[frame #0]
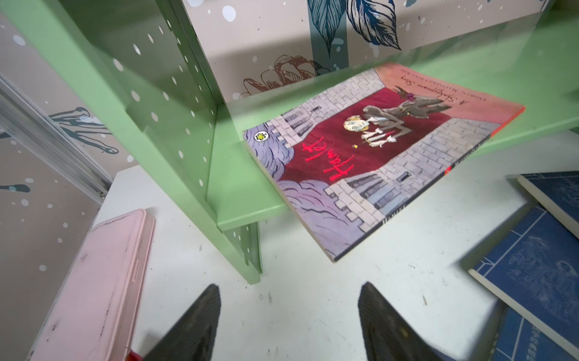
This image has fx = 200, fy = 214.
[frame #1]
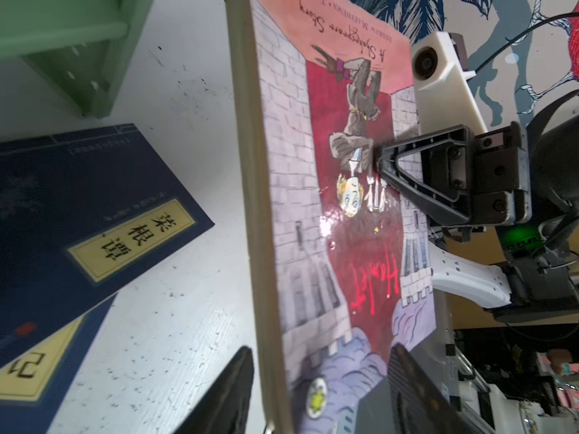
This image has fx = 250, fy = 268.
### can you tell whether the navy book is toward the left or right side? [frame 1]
Left

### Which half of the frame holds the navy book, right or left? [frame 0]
Right

